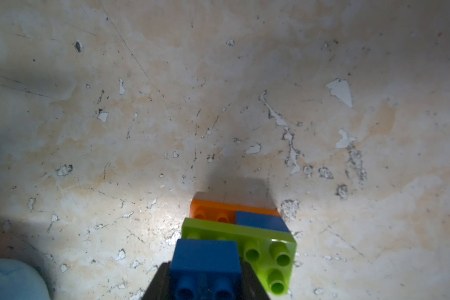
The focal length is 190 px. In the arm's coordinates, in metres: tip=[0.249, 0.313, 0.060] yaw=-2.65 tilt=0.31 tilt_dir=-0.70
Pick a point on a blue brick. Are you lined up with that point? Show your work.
Blue brick: pixel (205, 264)
Going straight down, the gripper lands at: (199, 273)
Offset right in the picture ≈ 0.004 m
Offset up in the picture ≈ 0.012 m
Picture right, in the arm's axes = (cos(yaw), sin(yaw)) = (cos(-2.65), sin(-2.65)) = (-0.882, -0.472)
Picture up, in the arm's axes = (-sin(yaw), cos(yaw)) = (0.472, -0.882)
Move = offset right × picture right + offset up × picture up = 0.004 × (-0.882, -0.472) + 0.012 × (0.472, -0.882) = (0.002, -0.012) m
New position = tip + move = (0.249, 0.313) + (0.002, -0.012) = (0.251, 0.301) m
Length of the move = √(0.002² + (-0.012)²) = 0.012 m
Lined up (within 0.02 m)? 0.012 < 0.02, so yes
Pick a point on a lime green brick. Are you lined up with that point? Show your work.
Lime green brick: pixel (267, 247)
Going straight down, the gripper lands at: (199, 273)
Offset right in the picture ≈ 0.035 m
Offset up in the picture ≈ 0.008 m
Picture right, in the arm's axes = (cos(yaw), sin(yaw)) = (cos(-2.65), sin(-2.65)) = (-0.882, -0.472)
Picture up, in the arm's axes = (-sin(yaw), cos(yaw)) = (0.472, -0.882)
Move = offset right × picture right + offset up × picture up = 0.035 × (-0.882, -0.472) + 0.008 × (0.472, -0.882) = (-0.027, -0.024) m
New position = tip + move = (0.249, 0.313) + (-0.027, -0.024) = (0.222, 0.289) m
Length of the move = √((-0.027)² + (-0.024)²) = 0.036 m
Lined up (within 0.02 m)? 0.036 ≥ 0.02, so no
